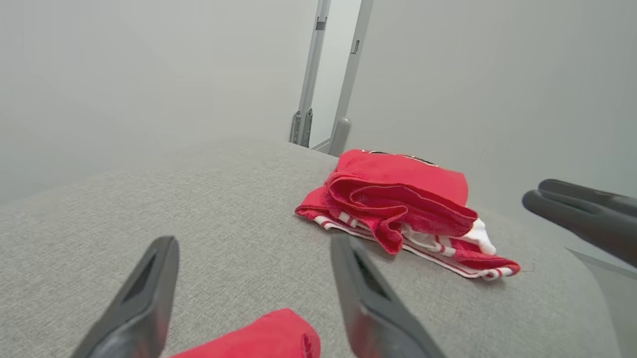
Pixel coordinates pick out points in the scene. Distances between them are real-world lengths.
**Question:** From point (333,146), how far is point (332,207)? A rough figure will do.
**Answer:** Around 0.90 metres, point to point.

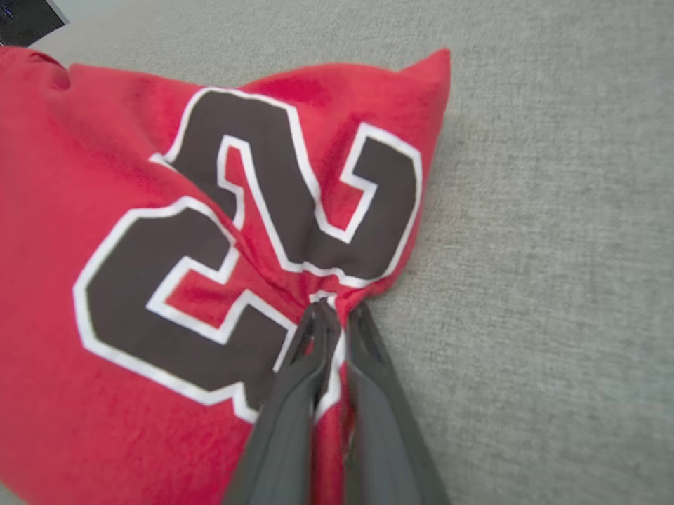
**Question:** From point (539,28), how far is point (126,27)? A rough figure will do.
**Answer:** Around 0.32 metres, point to point.

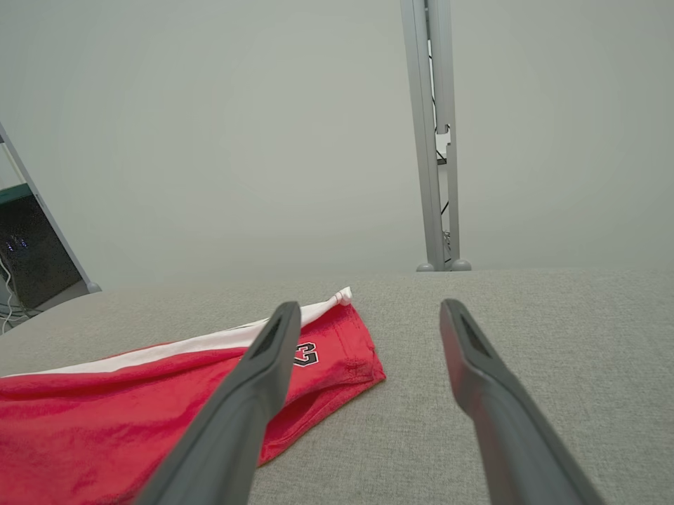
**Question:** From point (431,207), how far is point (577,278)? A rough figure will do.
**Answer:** Around 0.36 metres, point to point.

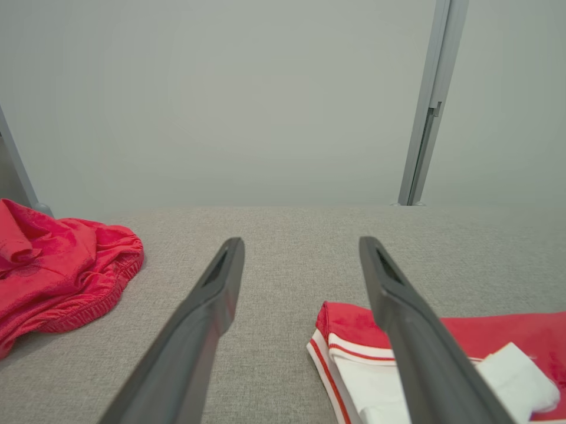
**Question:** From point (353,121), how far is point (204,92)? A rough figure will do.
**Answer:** Around 0.35 metres, point to point.

